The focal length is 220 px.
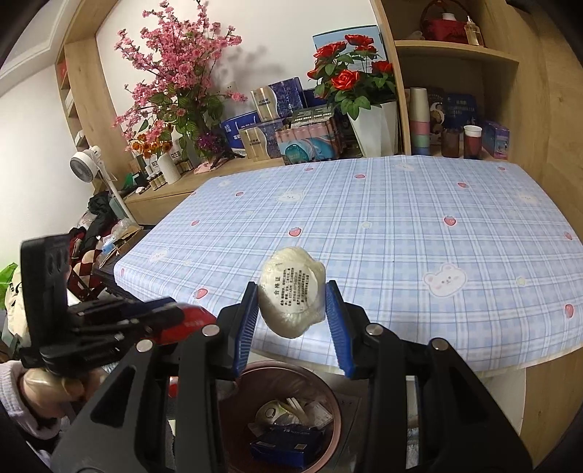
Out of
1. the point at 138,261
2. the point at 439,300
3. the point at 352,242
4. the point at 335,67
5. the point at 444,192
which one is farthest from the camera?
the point at 138,261

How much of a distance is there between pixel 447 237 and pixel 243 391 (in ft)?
1.67

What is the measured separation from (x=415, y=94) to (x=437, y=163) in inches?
8.49

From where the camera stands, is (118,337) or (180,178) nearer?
(118,337)

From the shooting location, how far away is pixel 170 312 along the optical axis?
0.17 metres

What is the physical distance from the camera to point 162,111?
2.982 feet

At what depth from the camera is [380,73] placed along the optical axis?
492mm

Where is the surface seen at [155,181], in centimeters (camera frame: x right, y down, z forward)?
(-91.1, -35.0, 127.8)

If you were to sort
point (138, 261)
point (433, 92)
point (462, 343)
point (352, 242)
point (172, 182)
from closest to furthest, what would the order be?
point (462, 343)
point (352, 242)
point (138, 261)
point (433, 92)
point (172, 182)

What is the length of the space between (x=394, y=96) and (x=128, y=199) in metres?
1.88

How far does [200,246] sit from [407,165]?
576 millimetres

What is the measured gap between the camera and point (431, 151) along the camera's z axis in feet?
2.08

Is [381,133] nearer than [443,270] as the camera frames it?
No

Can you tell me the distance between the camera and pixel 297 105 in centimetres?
80.4

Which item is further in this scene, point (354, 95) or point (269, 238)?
point (354, 95)

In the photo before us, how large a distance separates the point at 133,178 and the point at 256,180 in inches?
56.98

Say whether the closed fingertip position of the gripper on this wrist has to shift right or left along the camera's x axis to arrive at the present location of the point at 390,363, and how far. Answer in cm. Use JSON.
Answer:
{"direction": "right", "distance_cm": 3.1}

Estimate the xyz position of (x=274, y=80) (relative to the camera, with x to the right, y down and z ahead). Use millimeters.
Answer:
(-84, -740, 905)

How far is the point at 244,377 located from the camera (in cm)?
38.2

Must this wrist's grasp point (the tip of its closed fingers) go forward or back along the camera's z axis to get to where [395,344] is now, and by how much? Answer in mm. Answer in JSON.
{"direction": "back", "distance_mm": 62}

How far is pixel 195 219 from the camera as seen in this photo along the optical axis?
60.9 centimetres

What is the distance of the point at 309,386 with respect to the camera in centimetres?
43.6

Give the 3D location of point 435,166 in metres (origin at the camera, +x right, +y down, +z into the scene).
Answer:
(0.391, -0.182, 0.500)

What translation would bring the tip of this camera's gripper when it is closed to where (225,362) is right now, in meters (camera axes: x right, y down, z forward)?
(-0.024, 0.007, -0.064)

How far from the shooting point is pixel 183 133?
1.11m

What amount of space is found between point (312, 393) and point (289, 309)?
509 mm

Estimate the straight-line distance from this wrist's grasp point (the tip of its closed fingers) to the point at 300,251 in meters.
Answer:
0.03
